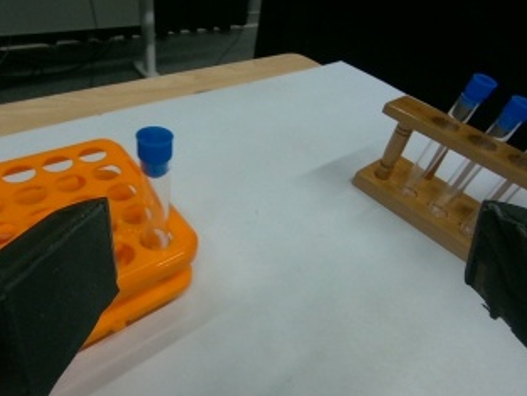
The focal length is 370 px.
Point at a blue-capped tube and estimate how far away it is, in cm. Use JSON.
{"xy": [155, 137], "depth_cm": 16.2}
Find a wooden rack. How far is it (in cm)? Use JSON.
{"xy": [377, 179], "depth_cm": 33.6}
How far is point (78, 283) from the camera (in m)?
0.073
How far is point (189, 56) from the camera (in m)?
2.070
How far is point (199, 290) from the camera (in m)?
0.236
